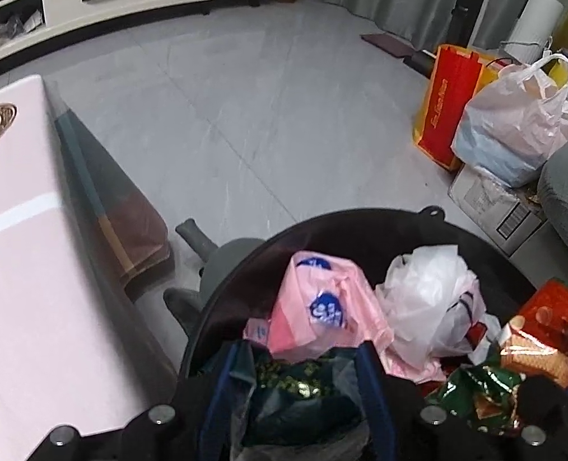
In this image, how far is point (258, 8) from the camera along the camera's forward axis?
1699 millimetres

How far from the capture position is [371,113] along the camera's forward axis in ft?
3.565

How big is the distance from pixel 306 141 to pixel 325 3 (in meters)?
1.733

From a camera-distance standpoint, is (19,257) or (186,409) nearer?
(186,409)

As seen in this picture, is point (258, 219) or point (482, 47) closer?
point (258, 219)

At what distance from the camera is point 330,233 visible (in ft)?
0.610

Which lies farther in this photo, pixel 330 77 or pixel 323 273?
pixel 330 77

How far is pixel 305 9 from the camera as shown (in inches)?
71.71

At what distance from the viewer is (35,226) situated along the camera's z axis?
159mm

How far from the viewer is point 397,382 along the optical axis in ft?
0.284

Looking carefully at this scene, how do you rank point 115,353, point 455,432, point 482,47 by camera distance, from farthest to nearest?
point 482,47
point 115,353
point 455,432

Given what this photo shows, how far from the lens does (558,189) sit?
404 mm

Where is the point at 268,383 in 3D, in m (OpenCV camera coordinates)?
(-0.005, 0.048, 0.101)

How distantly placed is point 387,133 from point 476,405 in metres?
1.019

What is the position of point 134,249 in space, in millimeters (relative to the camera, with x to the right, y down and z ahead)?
(-229, 25, 491)

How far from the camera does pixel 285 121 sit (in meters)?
0.972

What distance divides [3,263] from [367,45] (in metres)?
1.806

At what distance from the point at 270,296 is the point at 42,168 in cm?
17.3

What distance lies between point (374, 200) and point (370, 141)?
9.88 inches

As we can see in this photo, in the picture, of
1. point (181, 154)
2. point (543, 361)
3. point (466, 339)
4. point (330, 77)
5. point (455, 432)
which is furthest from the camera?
point (330, 77)

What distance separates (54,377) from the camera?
11.5 centimetres

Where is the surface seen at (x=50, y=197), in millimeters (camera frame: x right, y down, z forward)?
(-141, -24, 173)

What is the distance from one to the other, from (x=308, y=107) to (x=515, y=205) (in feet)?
2.210
